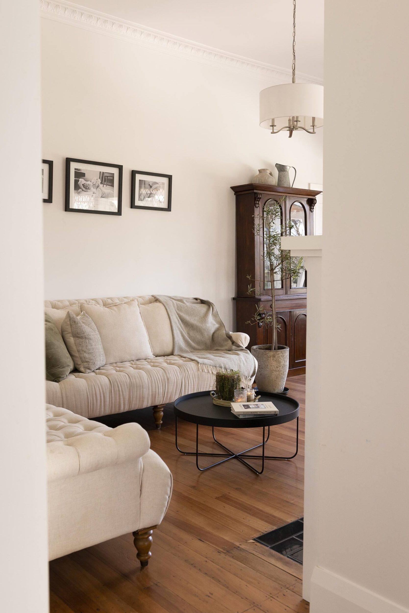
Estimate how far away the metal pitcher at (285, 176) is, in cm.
585.5
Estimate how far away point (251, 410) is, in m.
2.895
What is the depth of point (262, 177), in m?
5.559
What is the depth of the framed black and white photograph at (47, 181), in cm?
428.1
